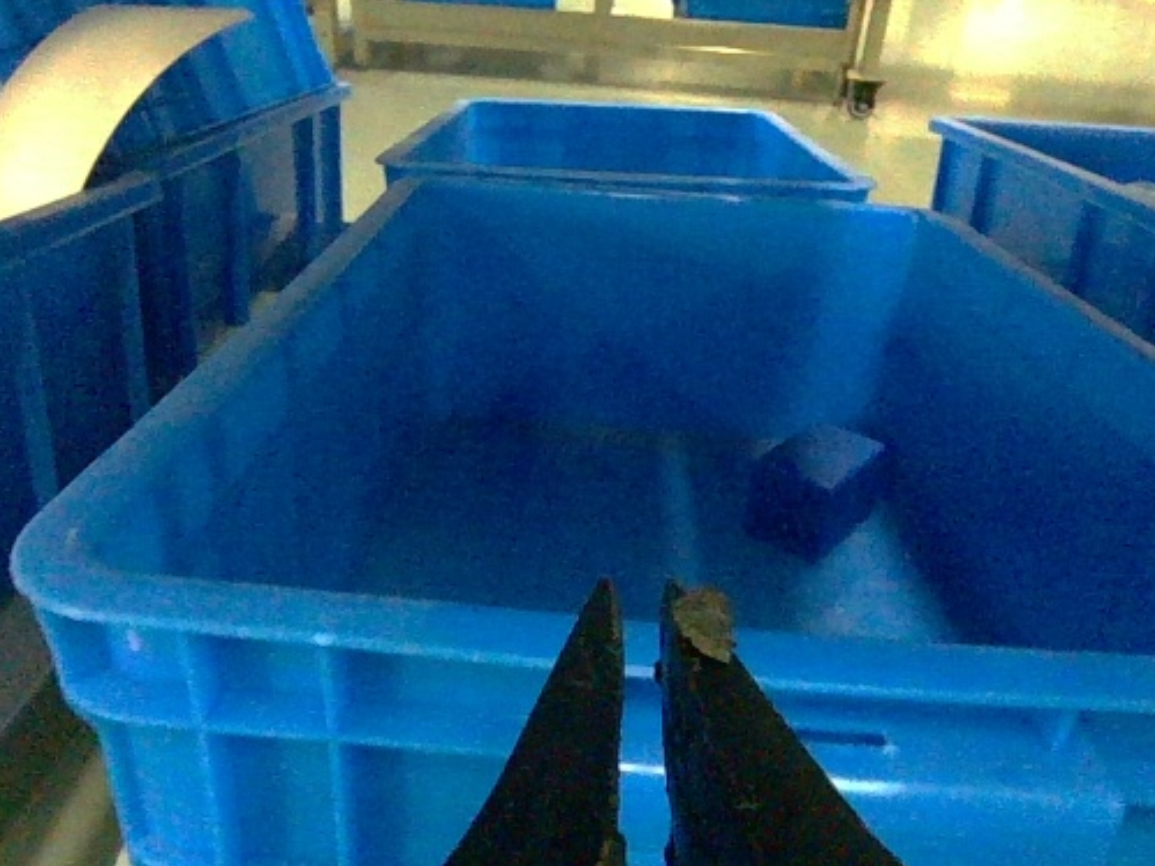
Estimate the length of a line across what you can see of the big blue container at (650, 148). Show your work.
True size ≈ 31.8 cm
Endpoints: (404, 140), (832, 155)
Size in pixels = sqrt((832 - 404)^2 + (155 - 140)^2) = 428 px
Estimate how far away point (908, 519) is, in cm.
50.4
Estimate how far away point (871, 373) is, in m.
0.568
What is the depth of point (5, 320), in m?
0.405
